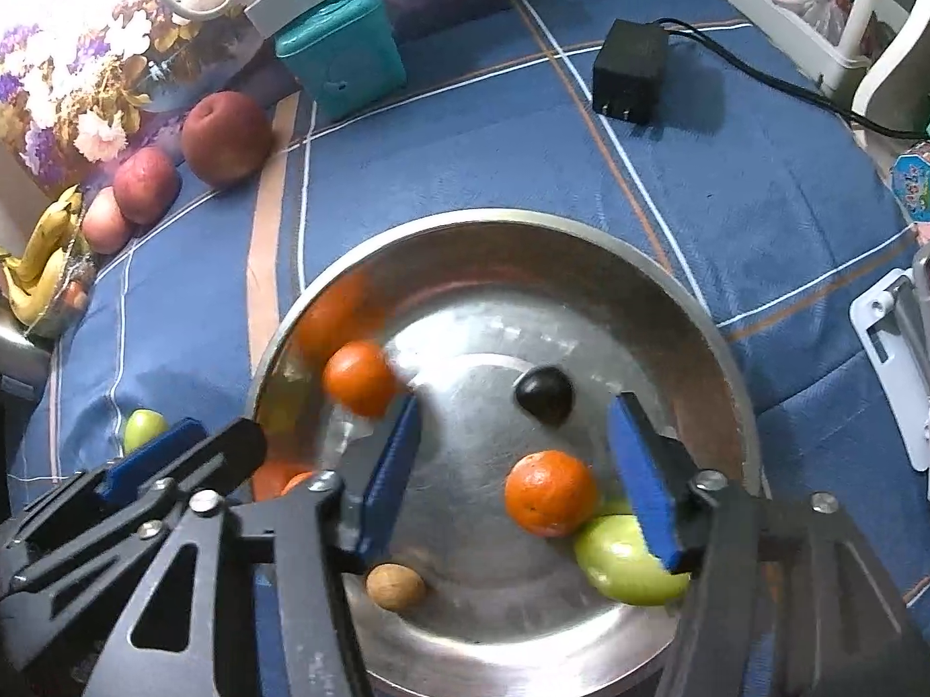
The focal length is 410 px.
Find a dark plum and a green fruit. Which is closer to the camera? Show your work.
Dark plum: at (545, 394), depth: about 17.0 cm
Green fruit: at (625, 560), depth: about 12.7 cm
Compare the depths: 12.7 < 17.0
Answer: green fruit
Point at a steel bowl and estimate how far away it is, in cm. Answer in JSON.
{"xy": [514, 221], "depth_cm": 18.5}
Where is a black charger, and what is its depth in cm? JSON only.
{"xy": [632, 70], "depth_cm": 20.4}
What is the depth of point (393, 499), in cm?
8.3
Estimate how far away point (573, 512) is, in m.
0.14
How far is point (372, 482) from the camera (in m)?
0.08
